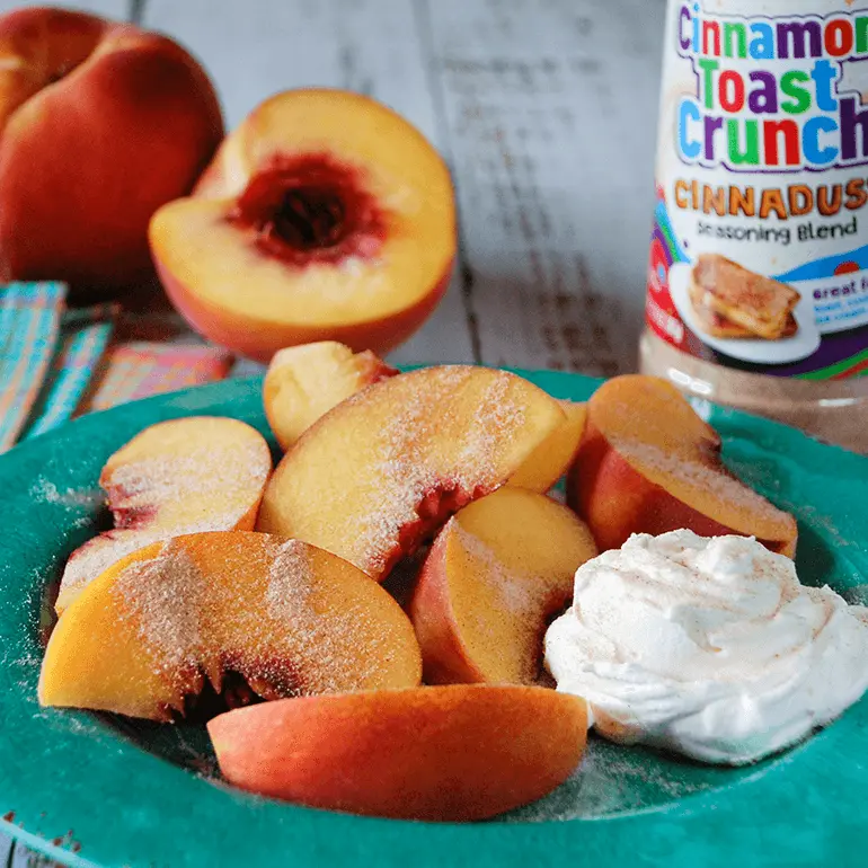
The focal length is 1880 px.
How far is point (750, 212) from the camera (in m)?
0.449
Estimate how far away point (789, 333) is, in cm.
45.7
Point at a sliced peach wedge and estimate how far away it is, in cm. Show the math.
Pixel: (226, 626)
Edge pixels: (50, 639), (405, 616)
Size in pixels = sqrt((405 - 50)^2 + (639 - 616)^2) = 356 px
Physical size: about 6.5 cm
Depth = focal length * physical size / size in pixels = 1880 * 6.5 / 356 = 34.3 cm
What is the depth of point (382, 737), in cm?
31.2
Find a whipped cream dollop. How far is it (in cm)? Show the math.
Pixel: (706, 647)
Edge pixels: (550, 627), (866, 667)
Size in pixels = sqrt((866 - 550)^2 + (667 - 627)^2) = 319 px
Physical size: about 5.8 cm
Depth = focal length * physical size / size in pixels = 1880 * 5.8 / 319 = 34.2 cm
